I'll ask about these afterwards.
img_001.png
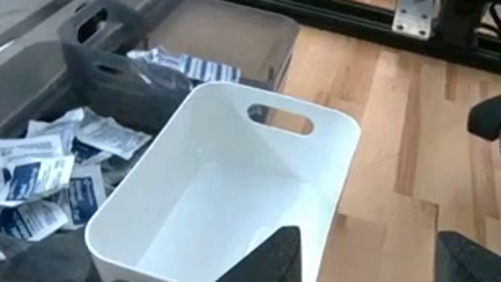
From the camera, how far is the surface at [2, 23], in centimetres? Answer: approximately 231.3 centimetres
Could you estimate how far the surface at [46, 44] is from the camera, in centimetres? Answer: approximately 46.3 centimetres
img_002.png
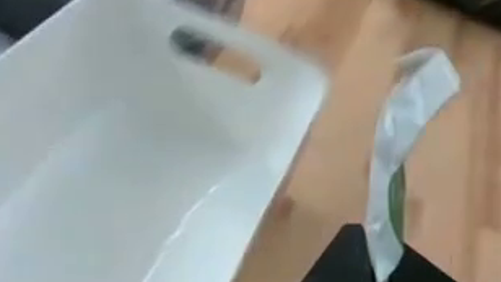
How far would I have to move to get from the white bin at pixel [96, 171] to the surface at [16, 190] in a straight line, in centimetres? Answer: approximately 4.1 centimetres
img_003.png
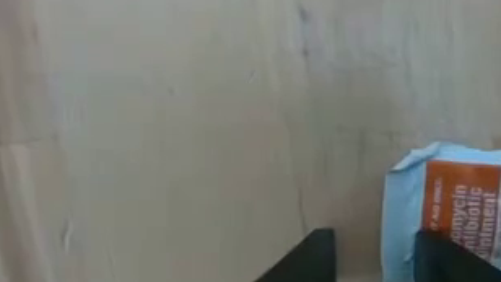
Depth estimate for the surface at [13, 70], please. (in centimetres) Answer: approximately 10.8 centimetres
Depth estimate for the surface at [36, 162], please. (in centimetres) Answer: approximately 10.8 centimetres
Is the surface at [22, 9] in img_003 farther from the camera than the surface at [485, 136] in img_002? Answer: no
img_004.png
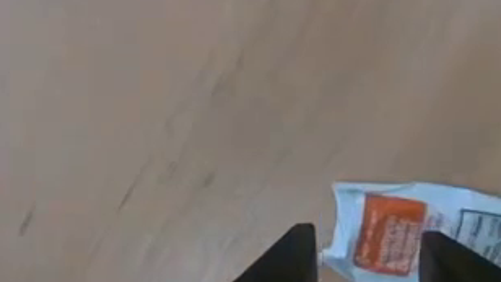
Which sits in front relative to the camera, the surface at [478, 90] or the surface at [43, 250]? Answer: the surface at [478, 90]
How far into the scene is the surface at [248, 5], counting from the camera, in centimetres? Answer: approximately 11.4 centimetres
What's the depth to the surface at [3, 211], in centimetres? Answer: approximately 13.6 centimetres
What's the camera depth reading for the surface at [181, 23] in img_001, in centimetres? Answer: approximately 64.6 centimetres
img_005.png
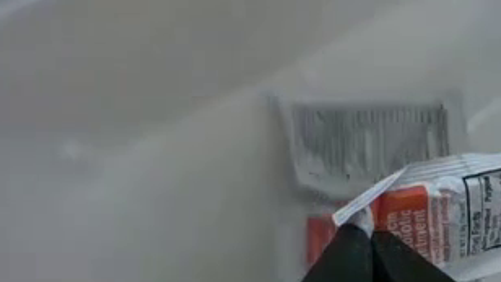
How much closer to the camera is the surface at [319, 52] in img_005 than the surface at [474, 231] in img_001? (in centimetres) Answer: 28.3 centimetres
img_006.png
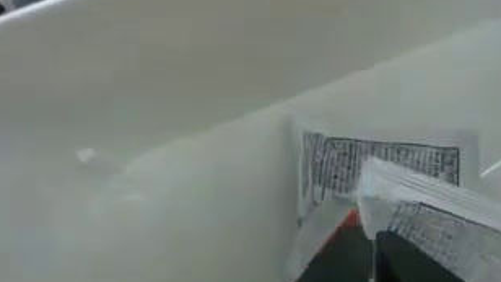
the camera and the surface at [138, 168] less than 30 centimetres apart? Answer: yes
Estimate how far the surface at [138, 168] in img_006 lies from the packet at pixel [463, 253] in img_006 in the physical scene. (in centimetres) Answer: approximately 9.4 centimetres
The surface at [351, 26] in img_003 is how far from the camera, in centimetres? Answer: approximately 10.0 centimetres
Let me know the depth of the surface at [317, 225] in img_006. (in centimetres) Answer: approximately 14.8 centimetres
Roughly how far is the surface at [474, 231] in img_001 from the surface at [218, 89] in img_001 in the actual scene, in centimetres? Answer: approximately 25.3 centimetres
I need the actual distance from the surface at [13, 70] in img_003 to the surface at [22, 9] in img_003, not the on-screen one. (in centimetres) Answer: approximately 1.2 centimetres
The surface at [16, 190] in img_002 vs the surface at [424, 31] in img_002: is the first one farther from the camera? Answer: no
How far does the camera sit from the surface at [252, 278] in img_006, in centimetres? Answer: approximately 15.5 centimetres
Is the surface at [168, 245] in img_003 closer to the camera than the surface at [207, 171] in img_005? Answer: yes
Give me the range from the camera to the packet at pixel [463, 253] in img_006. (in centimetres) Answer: approximately 13.0 centimetres
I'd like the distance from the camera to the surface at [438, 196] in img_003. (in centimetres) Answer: approximately 9.8 centimetres
